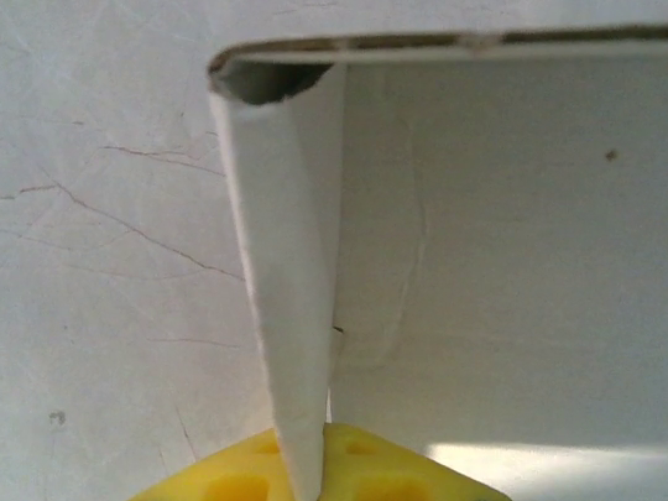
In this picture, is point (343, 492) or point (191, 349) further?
point (191, 349)

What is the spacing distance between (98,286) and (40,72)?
59 mm

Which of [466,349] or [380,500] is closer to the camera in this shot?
[380,500]

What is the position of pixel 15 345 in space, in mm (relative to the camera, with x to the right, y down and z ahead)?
(-84, 25, 122)

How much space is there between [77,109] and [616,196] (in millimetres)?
142

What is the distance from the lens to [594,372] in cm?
12.7

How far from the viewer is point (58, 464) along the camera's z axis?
120 millimetres

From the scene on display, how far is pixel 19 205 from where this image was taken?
0.12m

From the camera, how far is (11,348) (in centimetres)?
12.1

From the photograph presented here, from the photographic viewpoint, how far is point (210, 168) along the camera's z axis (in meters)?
0.13

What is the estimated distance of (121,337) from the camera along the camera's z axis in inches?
4.85

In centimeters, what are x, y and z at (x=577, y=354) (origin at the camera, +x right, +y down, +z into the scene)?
(6.3, 2.7, 12.7)

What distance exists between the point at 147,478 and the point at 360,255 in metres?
0.08

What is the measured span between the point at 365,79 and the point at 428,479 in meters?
0.10

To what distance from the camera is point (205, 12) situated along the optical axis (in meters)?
0.13

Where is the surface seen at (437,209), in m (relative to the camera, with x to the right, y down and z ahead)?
(0.026, -0.010, 0.127)

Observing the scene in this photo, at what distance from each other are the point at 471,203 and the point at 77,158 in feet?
0.34

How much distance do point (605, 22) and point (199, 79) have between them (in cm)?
11.0

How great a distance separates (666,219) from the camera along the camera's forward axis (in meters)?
0.13

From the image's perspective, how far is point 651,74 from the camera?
12.8cm

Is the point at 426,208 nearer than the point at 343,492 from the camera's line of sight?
No
